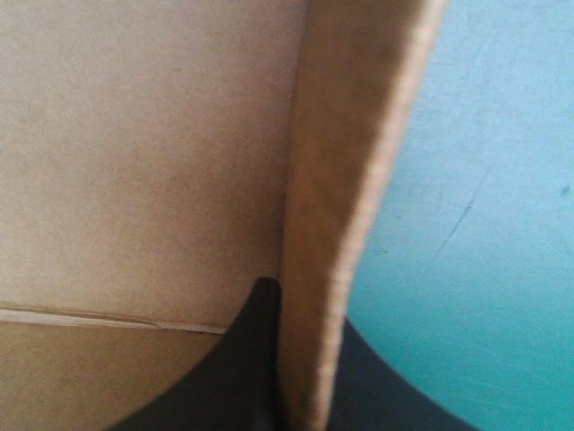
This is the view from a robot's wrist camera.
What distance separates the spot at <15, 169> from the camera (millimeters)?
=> That's 164 mm.
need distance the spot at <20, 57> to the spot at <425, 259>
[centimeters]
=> Somewhere around 16.8 cm.
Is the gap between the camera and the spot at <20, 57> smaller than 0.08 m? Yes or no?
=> no
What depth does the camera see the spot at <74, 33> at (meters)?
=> 0.152 m from the camera.
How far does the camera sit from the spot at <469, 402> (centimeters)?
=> About 20.2 cm from the camera.
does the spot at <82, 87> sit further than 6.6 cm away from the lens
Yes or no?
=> yes
